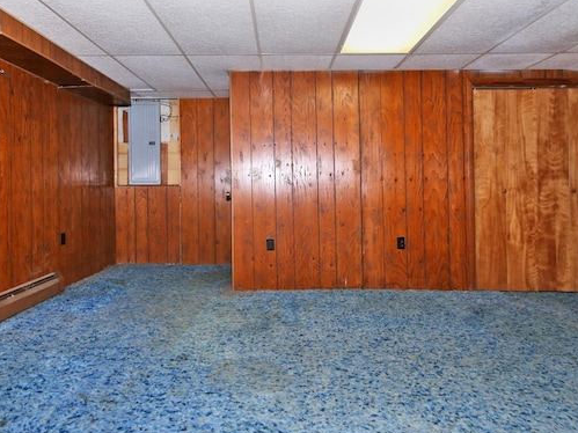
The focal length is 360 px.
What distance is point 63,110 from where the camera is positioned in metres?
3.38

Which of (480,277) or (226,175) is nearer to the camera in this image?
(480,277)

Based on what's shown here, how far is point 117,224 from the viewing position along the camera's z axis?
4527 millimetres

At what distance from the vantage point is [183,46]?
271 centimetres

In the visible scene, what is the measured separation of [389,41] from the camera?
2811mm

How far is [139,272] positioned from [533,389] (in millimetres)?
3645

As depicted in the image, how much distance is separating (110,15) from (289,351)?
2279mm

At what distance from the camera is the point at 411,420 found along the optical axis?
144 cm

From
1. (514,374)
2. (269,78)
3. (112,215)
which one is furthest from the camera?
(112,215)

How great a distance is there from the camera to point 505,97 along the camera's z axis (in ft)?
11.1

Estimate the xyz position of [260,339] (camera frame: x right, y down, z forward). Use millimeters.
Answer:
(-180, 750, 2216)

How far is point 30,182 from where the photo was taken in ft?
9.59

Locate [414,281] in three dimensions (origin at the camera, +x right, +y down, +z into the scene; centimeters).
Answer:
(115, 60, 342)

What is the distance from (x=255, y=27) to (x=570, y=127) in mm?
2977

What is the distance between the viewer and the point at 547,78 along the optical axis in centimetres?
335

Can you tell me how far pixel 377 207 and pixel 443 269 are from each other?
2.71 ft

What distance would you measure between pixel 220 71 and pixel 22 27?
1524 millimetres

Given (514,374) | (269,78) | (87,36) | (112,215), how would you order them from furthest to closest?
(112,215) → (269,78) → (87,36) → (514,374)

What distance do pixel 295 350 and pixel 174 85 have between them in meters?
3.03

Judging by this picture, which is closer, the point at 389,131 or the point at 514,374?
the point at 514,374

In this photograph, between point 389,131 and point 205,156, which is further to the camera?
point 205,156

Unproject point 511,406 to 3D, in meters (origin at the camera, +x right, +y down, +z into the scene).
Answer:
(0.92, 0.79, 1.55)

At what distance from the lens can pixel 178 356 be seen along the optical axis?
1.97m
